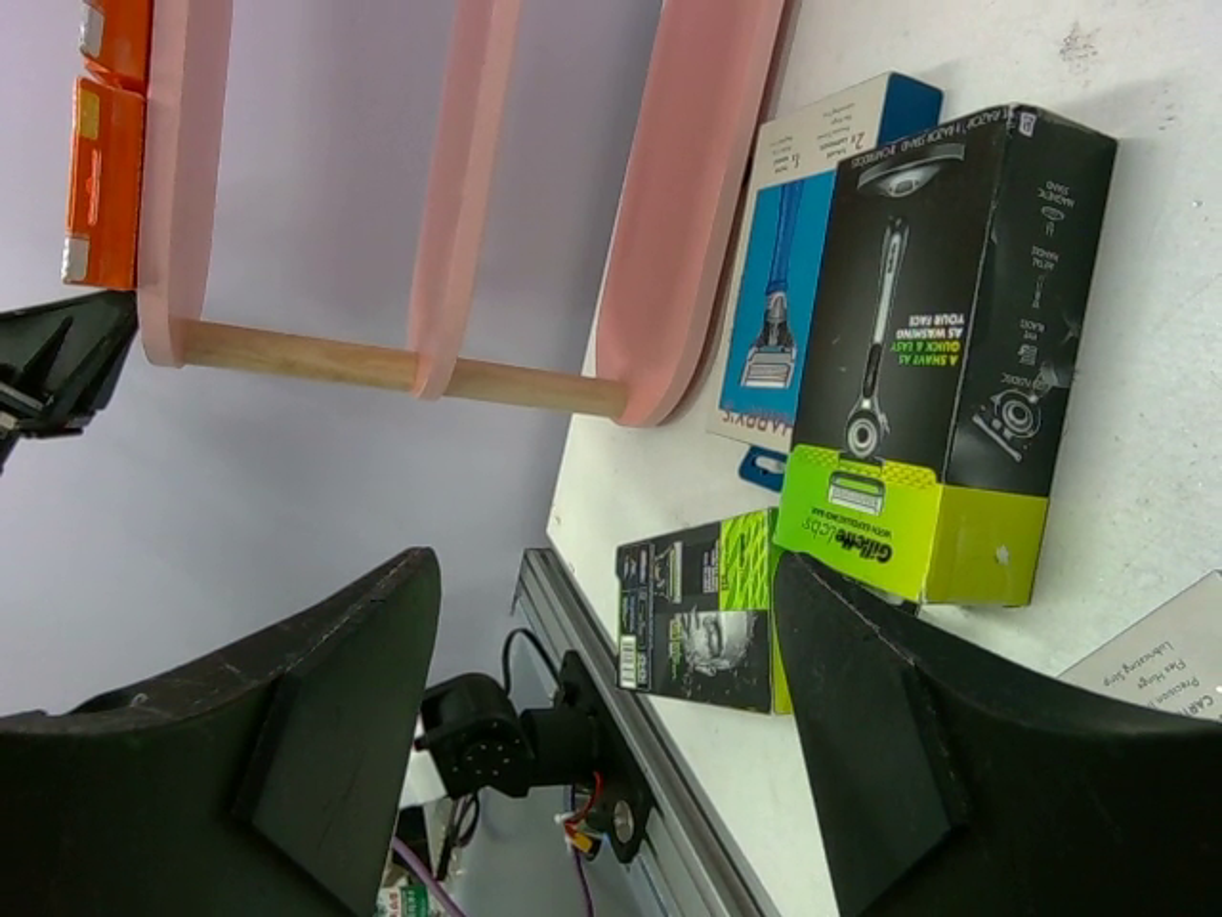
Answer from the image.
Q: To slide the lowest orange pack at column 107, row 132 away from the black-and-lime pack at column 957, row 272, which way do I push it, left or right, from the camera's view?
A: Left.
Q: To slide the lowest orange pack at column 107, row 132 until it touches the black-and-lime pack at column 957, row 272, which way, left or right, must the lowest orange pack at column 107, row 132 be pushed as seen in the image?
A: Right.
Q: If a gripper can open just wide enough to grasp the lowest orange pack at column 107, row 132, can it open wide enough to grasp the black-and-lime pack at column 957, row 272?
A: No.
